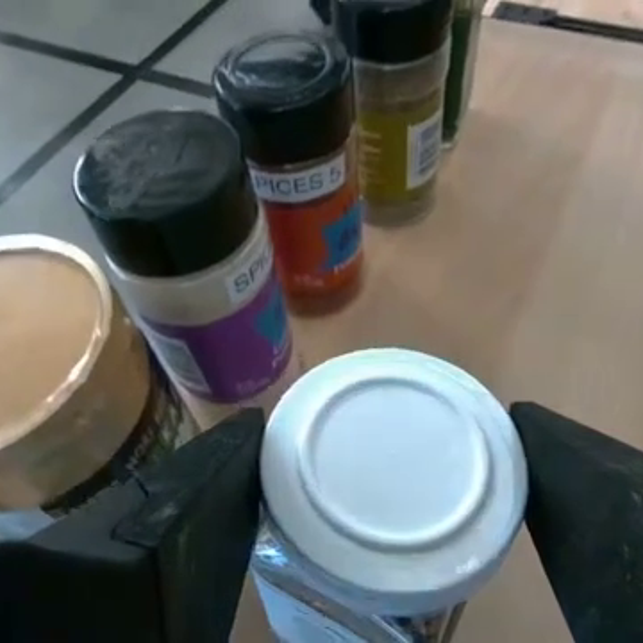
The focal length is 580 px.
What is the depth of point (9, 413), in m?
0.109
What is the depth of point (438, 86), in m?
0.229
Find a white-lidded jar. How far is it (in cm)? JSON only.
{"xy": [393, 467], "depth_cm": 9.0}
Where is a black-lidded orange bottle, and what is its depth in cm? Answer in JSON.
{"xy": [283, 74], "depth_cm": 17.9}
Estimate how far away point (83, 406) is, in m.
0.115
